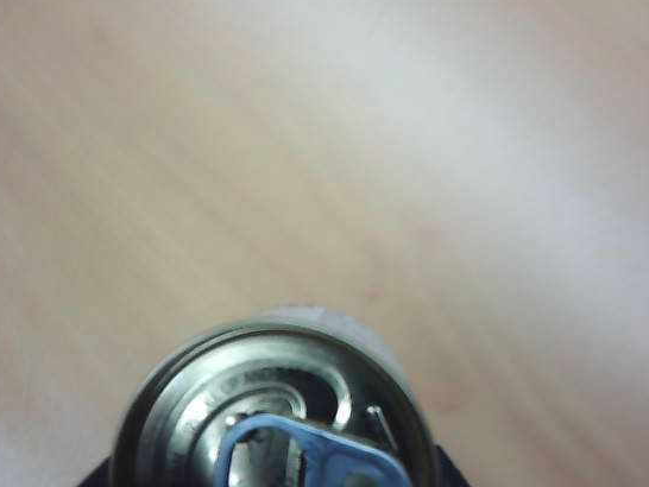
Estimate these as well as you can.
Query: Compute the depth of point <564, 416> in camera coordinates.
Result: 20.0 cm
Query: Need depth of point <90, 13> from the camera.
Result: 25.1 cm
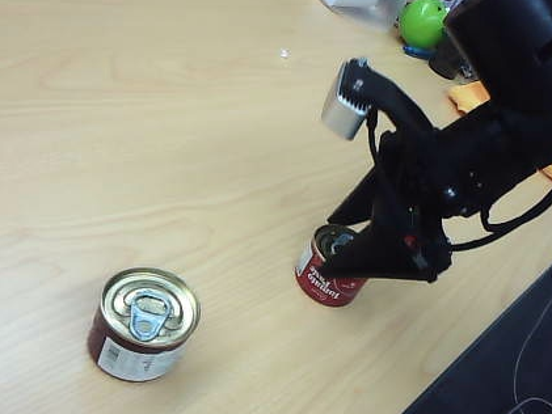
Query: Compute the depth of point <171, 87> in camera coordinates.
Result: 60.3 cm
Query: Need depth of point <519, 63> from the camera.
Result: 33.4 cm
